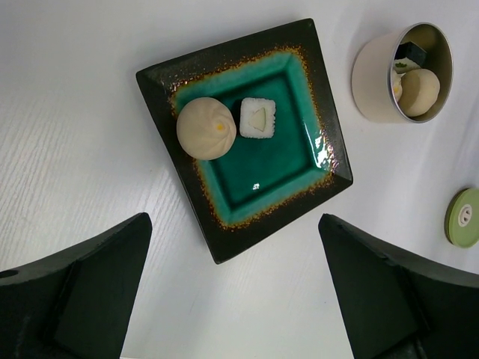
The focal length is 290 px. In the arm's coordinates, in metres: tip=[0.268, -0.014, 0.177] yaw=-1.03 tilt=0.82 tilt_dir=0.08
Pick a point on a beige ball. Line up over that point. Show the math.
Beige ball: at (419, 90)
Going straight down, the gripper lands at: (167, 178)
Gap right in the picture ≈ 0.296 m
Gap up in the picture ≈ 0.104 m
Picture right, in the arm's axes = (cos(yaw), sin(yaw)) = (cos(-1.03), sin(-1.03)) = (0.515, -0.857)
Picture up, in the arm's axes = (-sin(yaw), cos(yaw)) = (0.857, 0.515)
Move = gap right × picture right + gap up × picture up = 0.296 × (0.515, -0.857) + 0.104 × (0.857, 0.515) = (0.242, -0.200) m
Goal = tip + move = (0.268, -0.014) + (0.242, -0.200) = (0.510, -0.214) m
Length of the move = √(0.242² + (-0.200)²) = 0.314 m
Already lined up (within 0.02 m)? 0.314 ≥ 0.02, so no
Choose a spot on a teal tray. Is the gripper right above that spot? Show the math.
Teal tray: at (277, 165)
Going straight down, the gripper lands at: (167, 178)
Gap right in the picture ≈ 0.126 m
Gap up in the picture ≈ 0.011 m
Picture right, in the arm's axes = (cos(yaw), sin(yaw)) = (cos(-1.03), sin(-1.03)) = (0.515, -0.857)
Picture up, in the arm's axes = (-sin(yaw), cos(yaw)) = (0.857, 0.515)
Move = gap right × picture right + gap up × picture up = 0.126 × (0.515, -0.857) + 0.011 × (0.857, 0.515) = (0.074, -0.102) m
Goal = tip + move = (0.268, -0.014) + (0.074, -0.102) = (0.342, -0.116) m
Length of the move = √(0.074² + (-0.102)²) = 0.126 m
Lined up (within 0.02 m)? 0.126 ≥ 0.02, so no
